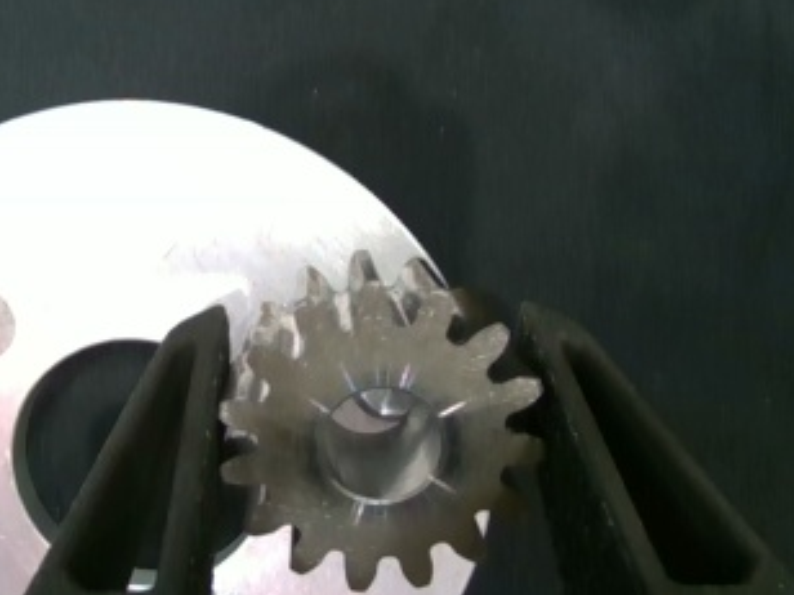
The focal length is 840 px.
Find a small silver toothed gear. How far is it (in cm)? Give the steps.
Location: (369, 408)
Opposite edges: (294, 565), (450, 296)
Apparent size = √((450 - 294)² + (565 - 296)²) = 311 px
Physical size ≈ 3.9 cm
Depth = focal length · physical size / apparent size = 840 · 3.9 / 311 = 10.5 cm
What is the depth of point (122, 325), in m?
0.158
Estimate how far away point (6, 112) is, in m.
0.157
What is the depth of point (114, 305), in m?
0.157
